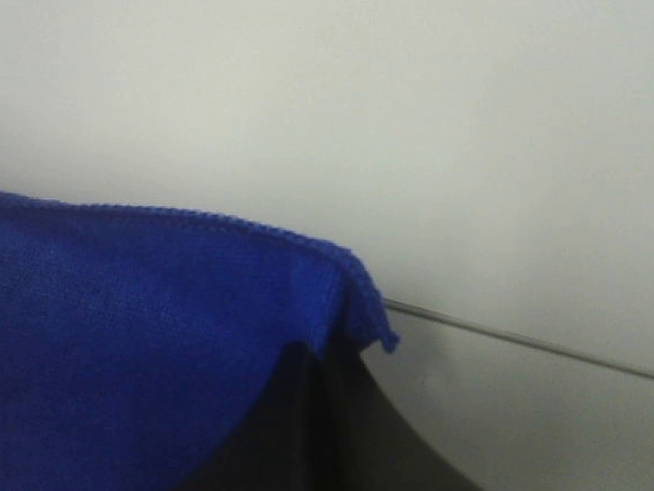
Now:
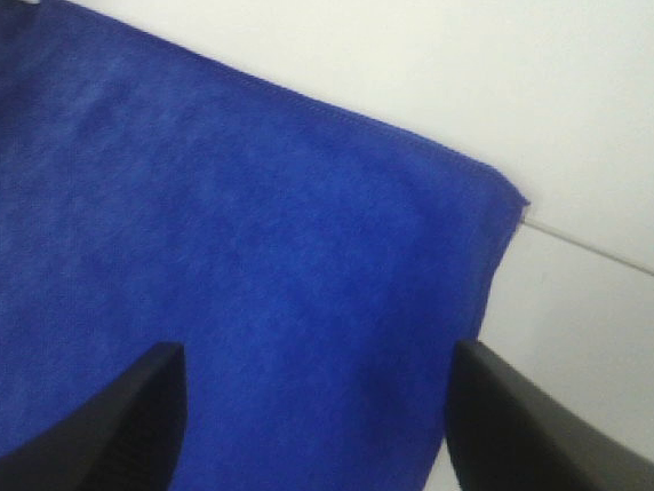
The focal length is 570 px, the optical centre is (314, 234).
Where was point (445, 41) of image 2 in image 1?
[273, 105]
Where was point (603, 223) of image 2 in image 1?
[484, 291]
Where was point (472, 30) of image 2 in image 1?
[302, 90]
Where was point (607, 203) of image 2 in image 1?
[484, 266]
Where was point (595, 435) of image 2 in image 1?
on the gripper
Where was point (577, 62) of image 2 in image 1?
[423, 112]
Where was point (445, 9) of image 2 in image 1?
[269, 71]
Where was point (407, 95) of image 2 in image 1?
[236, 170]
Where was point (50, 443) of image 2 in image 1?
on the gripper
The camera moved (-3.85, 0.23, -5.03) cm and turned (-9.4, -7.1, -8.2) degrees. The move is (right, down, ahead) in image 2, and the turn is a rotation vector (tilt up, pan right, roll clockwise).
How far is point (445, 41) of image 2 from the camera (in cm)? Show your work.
Same point in image 1: (273, 105)
Lens distortion: small
Without the rotation = (273, 105) rotated by (9.4, 7.1, 8.2) degrees = (370, 2)
Disparity in x = 370 - 445 = -75 px
Pixels from centre = 370 - 314 = 56 px
Depth = (focal length · move right - pixels from centre · move ahead) / disparity = (570 · (-3.85) - 56 · (-5.03)) / (-75) = (-2194.5 - (-281.68)) / (-75) = -1912.82 / (-75) = 25.5 cm
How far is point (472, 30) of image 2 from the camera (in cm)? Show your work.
Same point in image 1: (302, 90)
Lens distortion: small
Without the rotation = (302, 90) rotated by (9.4, 7.1, 8.2) degrees = (403, -11)
Disparity in x = 403 - 472 = -69 px
Pixels from centre = 403 - 314 = 89 px
Depth = (focal length · move right - pixels from centre · move ahead) / disparity = (570 · (-3.85) - 89 · (-5.03)) / (-69) = (-2194.5 - (-447.67)) / (-69) = -1746.83 / (-69) = 25.3 cm
